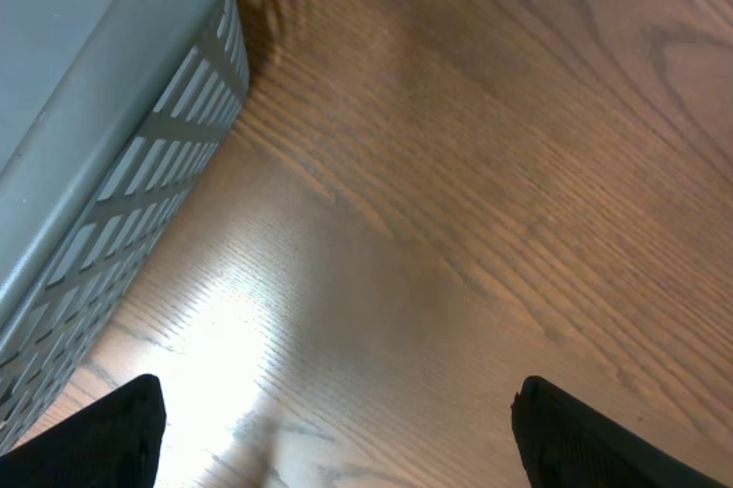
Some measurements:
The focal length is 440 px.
| left or right from the jaws to the grey slatted basket at (x=34, y=161) | left |
| wrist cam up-down from the gripper axis to the grey slatted basket at (x=34, y=161) (millimeters; count down as positive) | -43 |
| the grey slatted basket at (x=34, y=161) along-axis offset from fingertips (millimeters) | 35 |
